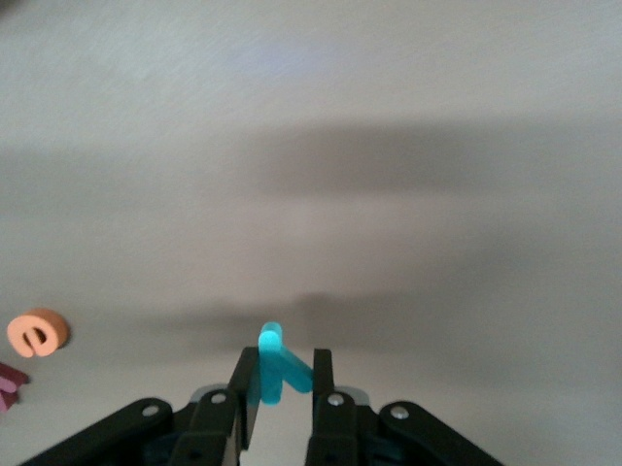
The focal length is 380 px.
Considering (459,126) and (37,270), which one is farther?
(37,270)

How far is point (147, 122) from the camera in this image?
0.167 meters

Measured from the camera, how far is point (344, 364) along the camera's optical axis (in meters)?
0.207

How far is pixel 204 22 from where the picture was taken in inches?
6.08

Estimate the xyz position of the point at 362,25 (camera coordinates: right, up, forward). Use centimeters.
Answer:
(2.0, 8.7, 15.5)

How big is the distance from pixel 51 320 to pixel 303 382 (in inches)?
5.52

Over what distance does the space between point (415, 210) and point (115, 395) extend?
197mm

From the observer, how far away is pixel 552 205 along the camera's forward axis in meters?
0.179

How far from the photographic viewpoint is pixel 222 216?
7.10 inches

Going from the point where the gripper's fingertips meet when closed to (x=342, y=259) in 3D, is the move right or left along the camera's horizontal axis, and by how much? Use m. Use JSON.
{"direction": "right", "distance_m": 0.025}

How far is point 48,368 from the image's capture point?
0.209 m

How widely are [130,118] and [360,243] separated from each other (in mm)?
120

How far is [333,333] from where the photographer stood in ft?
0.659

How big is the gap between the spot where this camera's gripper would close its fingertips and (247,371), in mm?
31

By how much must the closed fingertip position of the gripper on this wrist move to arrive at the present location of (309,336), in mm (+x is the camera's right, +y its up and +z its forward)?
(9, 5, 38)

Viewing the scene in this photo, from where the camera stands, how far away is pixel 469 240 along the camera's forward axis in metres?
0.185

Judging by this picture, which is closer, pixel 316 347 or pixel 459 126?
pixel 459 126

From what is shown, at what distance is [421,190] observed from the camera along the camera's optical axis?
177mm

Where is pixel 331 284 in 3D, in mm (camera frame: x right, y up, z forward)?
(9, -26, 192)

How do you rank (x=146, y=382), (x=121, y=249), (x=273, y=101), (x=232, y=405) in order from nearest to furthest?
(x=232, y=405) → (x=273, y=101) → (x=121, y=249) → (x=146, y=382)

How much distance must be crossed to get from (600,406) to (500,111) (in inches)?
7.23

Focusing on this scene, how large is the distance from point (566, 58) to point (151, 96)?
0.179 metres

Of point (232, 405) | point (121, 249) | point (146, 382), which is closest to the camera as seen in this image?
point (232, 405)

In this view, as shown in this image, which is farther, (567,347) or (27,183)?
(567,347)

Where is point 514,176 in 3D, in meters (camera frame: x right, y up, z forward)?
(0.094, 0.027, 0.174)

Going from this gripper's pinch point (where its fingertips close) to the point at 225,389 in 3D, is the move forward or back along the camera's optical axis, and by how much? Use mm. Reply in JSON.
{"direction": "back", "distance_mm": 42}
